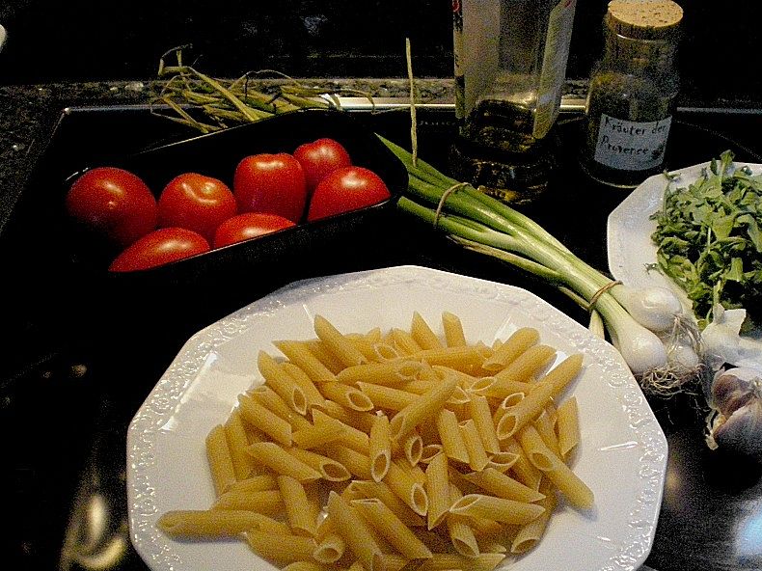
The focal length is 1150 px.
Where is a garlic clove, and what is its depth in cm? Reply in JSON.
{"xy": [723, 335], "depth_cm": 67.9}
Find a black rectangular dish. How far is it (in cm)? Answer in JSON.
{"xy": [255, 251], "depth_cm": 67.9}
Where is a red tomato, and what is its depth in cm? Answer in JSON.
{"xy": [159, 249], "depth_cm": 67.7}
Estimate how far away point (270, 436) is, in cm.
62.2
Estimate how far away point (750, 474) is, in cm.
64.0
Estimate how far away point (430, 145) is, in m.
0.859
